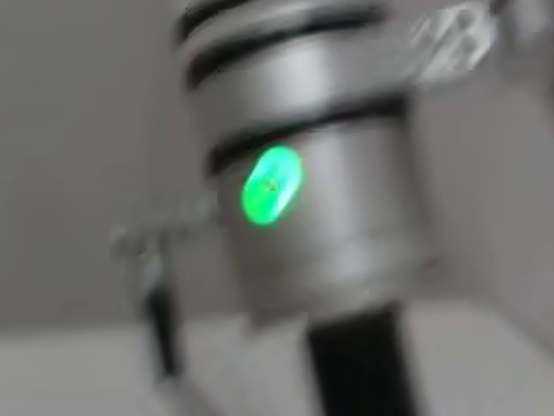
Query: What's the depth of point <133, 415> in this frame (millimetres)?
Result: 664 mm
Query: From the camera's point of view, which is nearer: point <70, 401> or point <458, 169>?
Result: point <70, 401>
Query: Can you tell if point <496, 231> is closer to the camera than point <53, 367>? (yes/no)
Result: no
